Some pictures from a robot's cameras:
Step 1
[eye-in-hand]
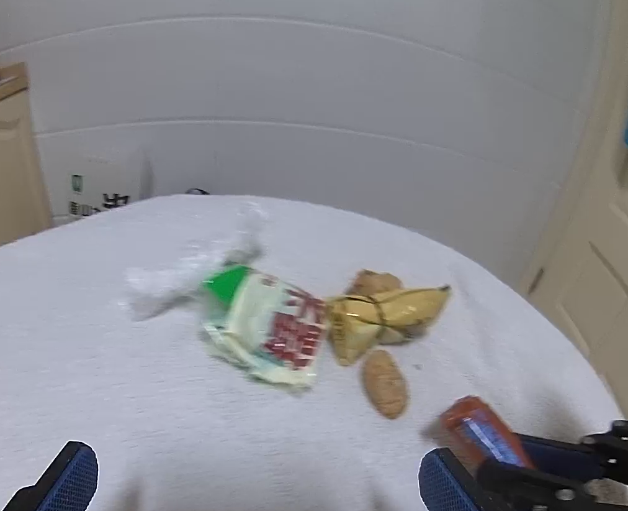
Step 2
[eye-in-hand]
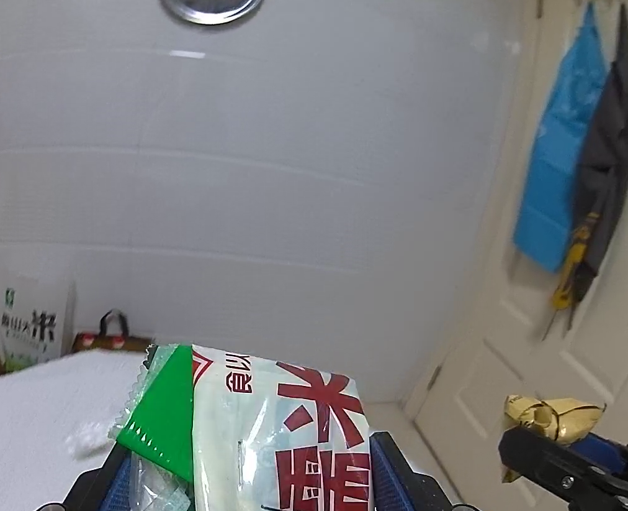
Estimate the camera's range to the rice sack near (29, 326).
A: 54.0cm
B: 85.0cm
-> B
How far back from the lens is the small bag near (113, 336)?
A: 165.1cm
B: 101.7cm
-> B
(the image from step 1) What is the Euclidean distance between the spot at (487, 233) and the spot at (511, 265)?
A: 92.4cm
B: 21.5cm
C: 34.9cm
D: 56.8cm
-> B
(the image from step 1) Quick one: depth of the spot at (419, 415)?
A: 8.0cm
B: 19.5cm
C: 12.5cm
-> B
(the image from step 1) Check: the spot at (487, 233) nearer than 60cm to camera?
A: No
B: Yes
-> A
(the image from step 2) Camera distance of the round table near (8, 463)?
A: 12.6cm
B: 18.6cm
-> B
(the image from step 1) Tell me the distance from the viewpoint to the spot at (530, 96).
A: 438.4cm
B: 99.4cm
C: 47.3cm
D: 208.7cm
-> B
